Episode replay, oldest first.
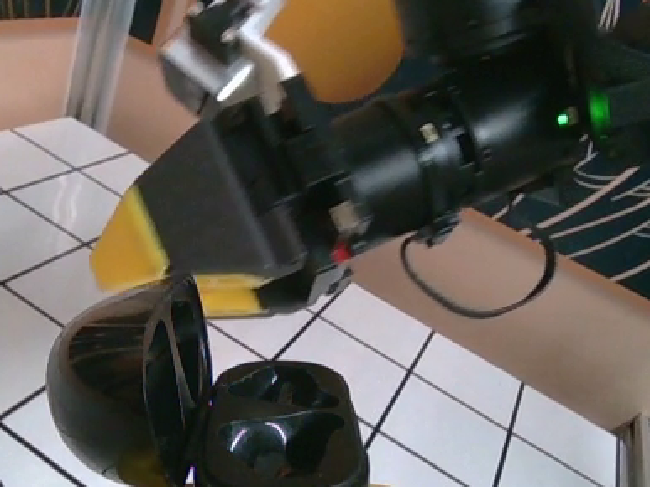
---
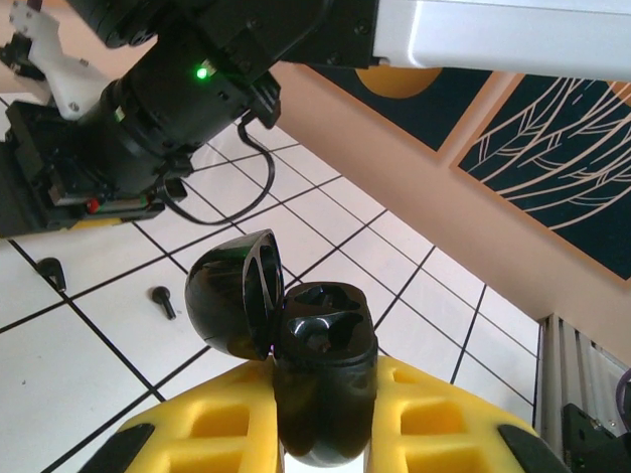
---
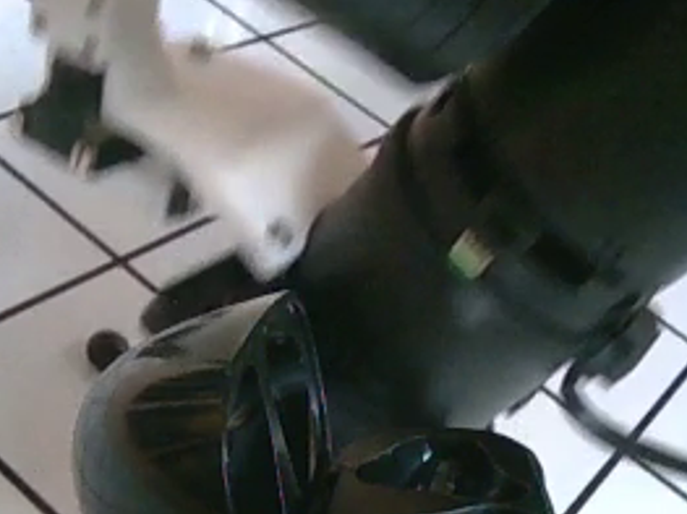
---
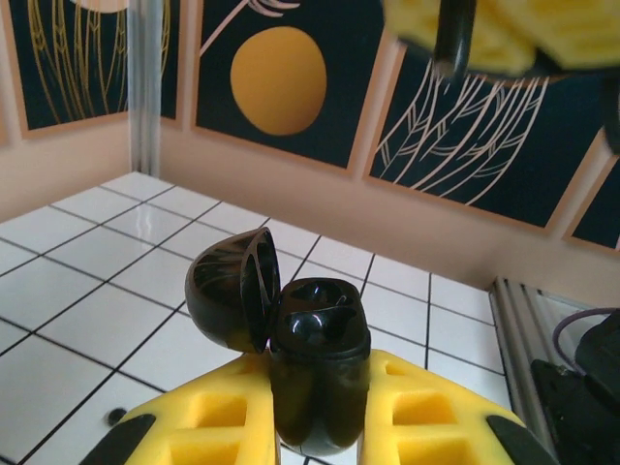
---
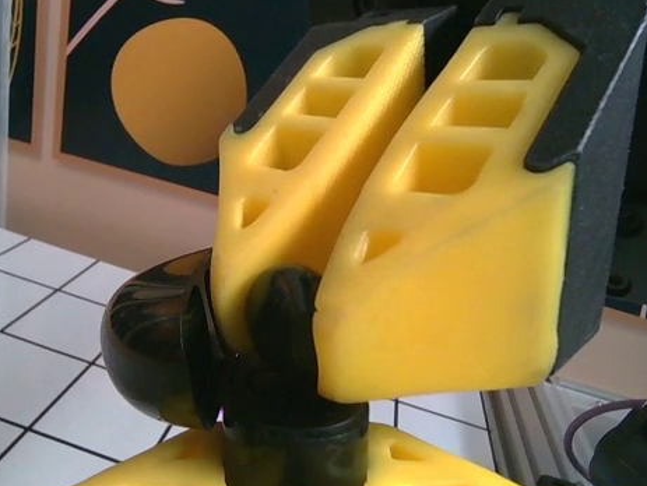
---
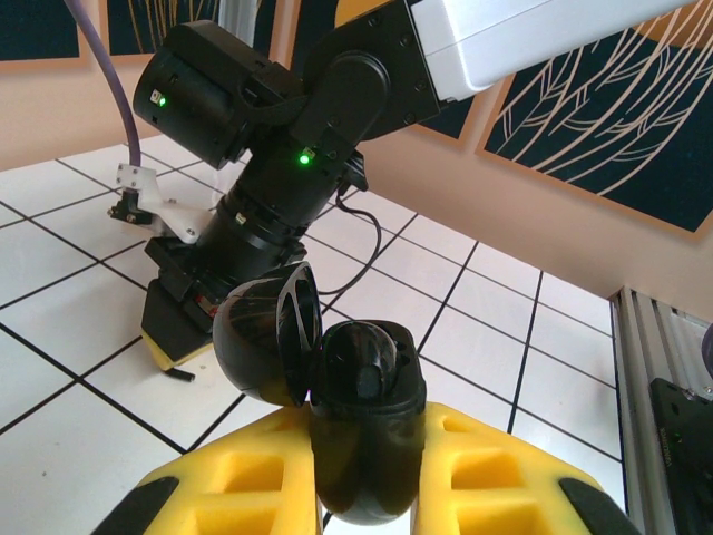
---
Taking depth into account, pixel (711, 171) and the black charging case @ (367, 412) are 69 cm apart.
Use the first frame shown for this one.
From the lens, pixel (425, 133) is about 26 cm away.
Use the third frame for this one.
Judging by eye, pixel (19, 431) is 35 cm from the camera.
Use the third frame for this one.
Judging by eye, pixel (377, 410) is 20 cm from the camera.
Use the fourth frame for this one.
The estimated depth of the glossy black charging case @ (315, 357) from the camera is 7 cm.
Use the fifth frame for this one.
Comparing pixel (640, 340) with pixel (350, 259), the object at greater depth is pixel (640, 340).
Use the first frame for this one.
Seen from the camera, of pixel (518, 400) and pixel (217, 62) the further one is pixel (518, 400).
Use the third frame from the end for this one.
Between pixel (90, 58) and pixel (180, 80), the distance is 15 cm.
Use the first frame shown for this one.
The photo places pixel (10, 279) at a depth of 50 cm.
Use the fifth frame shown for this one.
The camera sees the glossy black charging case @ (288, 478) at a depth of 7 cm.
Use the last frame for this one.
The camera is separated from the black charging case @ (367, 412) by 7 cm.
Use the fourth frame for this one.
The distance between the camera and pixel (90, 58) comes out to 61 cm.
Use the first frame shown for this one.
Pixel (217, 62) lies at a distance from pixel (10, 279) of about 32 cm.
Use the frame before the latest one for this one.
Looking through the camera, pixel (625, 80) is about 8 cm away.
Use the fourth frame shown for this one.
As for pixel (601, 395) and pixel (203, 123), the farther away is pixel (203, 123).
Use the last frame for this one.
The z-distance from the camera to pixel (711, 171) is 56 cm.
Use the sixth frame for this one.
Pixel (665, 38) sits 53 cm from the camera.
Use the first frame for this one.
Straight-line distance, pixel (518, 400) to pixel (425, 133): 45 cm.
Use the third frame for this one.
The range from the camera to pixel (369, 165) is 21 cm.
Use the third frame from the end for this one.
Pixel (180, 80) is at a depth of 71 cm.
